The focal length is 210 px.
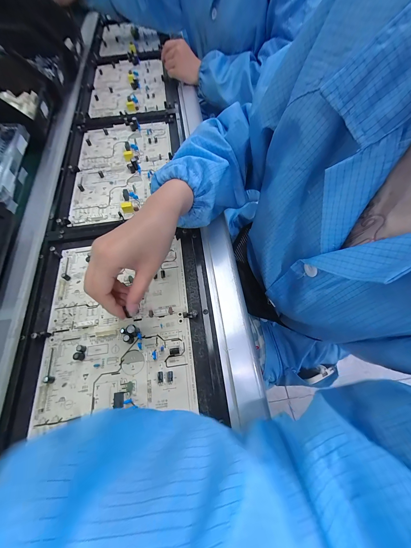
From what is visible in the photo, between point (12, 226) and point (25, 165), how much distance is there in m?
0.17

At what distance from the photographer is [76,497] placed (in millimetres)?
99

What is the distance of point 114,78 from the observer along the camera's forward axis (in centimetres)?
62.1

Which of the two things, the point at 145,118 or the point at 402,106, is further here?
the point at 145,118

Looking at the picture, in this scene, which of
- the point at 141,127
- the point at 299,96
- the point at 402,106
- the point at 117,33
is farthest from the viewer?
the point at 117,33

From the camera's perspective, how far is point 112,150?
474mm

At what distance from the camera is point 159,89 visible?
59.4 cm

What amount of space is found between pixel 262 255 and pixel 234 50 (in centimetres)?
58.6

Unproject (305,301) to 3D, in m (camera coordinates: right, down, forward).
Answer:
(0.127, 0.035, 0.273)

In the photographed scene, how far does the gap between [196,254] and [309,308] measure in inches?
7.22

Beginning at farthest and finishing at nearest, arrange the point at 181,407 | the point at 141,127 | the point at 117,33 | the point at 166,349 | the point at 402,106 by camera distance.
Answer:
the point at 117,33 → the point at 141,127 → the point at 166,349 → the point at 181,407 → the point at 402,106

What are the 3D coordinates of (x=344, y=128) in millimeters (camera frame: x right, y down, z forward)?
(126, -132, 195)

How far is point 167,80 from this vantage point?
60.1 centimetres

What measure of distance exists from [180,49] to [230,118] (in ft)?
1.36

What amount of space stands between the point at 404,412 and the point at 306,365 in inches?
13.04

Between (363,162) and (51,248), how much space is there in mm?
419

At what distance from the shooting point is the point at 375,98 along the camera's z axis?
16.0 centimetres

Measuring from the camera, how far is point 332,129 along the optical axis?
0.19m

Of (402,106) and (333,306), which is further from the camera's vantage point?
(333,306)

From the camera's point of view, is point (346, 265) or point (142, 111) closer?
point (346, 265)

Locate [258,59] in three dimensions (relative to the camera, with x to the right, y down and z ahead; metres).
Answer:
(0.131, -0.527, 0.528)

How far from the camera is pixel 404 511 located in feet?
0.37

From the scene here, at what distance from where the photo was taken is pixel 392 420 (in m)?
0.15
